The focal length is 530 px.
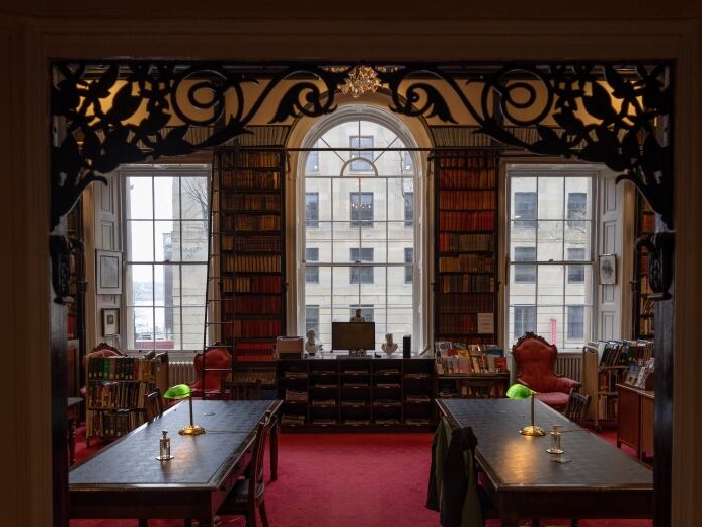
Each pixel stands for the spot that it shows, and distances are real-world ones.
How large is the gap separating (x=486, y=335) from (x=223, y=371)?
12.5 ft

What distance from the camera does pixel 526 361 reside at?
7.34 meters

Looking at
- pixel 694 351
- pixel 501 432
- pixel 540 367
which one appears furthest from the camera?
pixel 540 367

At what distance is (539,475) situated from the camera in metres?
2.98

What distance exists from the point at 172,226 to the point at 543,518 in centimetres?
704

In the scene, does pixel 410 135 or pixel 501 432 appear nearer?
pixel 501 432

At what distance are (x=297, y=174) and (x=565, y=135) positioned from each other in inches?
256

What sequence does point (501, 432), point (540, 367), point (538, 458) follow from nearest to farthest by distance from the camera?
point (538, 458) → point (501, 432) → point (540, 367)

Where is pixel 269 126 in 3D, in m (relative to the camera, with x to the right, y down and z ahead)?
(-1.17, -1.99, 7.69)

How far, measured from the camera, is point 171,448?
3.64m

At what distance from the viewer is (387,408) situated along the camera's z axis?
7178 millimetres

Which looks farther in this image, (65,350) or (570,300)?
(570,300)

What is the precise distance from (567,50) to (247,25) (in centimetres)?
100

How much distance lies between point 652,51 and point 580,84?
22cm

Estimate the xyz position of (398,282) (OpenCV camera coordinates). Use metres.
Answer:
(0.75, 0.30, 8.28)

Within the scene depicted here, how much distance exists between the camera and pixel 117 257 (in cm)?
816

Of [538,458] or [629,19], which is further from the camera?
[538,458]

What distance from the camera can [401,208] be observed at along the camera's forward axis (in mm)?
8251

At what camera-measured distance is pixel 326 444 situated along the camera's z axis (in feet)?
21.3

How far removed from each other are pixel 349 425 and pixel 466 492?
434 centimetres

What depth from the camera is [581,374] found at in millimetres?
7485

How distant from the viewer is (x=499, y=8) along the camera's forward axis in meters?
1.64

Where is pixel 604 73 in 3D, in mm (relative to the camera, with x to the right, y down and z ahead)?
(843, -632, 1727)
